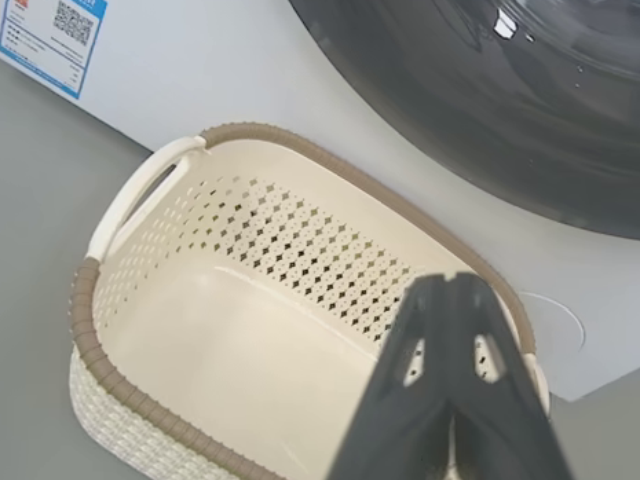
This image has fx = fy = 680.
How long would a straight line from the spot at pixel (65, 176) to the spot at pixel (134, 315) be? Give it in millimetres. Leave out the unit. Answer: 118
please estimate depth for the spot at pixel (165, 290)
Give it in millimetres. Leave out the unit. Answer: 537
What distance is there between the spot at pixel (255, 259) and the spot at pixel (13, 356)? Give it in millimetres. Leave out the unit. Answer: 174
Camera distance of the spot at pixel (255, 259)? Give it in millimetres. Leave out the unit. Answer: 563
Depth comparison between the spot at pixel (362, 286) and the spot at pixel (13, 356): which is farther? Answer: spot at pixel (362, 286)
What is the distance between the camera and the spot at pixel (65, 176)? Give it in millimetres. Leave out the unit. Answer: 543
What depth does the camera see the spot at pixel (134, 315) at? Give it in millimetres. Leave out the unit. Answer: 519
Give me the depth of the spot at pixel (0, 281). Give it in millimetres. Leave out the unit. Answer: 490
